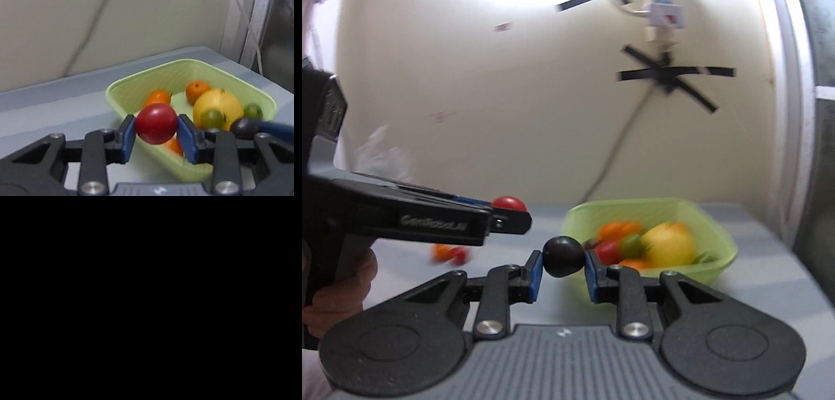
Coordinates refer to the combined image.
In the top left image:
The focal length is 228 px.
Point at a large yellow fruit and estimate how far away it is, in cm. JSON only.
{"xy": [221, 104], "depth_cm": 24.9}
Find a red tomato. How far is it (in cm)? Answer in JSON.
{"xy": [156, 124], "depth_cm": 13.5}
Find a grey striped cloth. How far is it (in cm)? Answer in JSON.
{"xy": [2, 117], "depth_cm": 27.1}
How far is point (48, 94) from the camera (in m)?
0.338
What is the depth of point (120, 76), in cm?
40.5
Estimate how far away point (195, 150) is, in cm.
10.2
